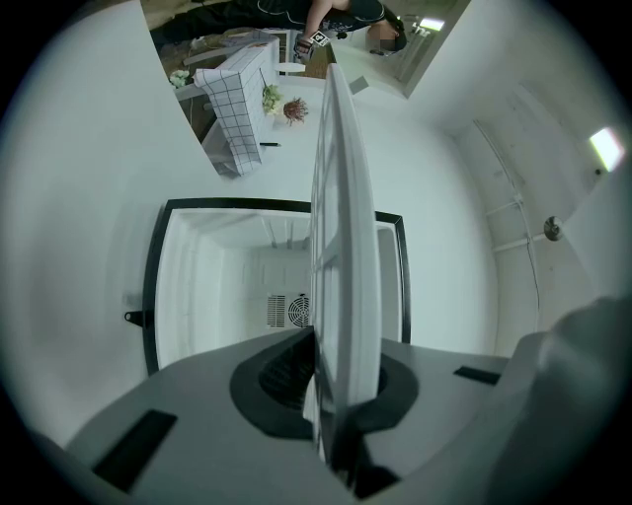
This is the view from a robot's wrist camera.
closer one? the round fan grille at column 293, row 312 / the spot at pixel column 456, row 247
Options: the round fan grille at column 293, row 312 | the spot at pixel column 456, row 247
the round fan grille at column 293, row 312

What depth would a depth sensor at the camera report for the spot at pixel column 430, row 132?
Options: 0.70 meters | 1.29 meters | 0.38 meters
1.29 meters

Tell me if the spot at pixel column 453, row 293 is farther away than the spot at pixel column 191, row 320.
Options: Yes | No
Yes

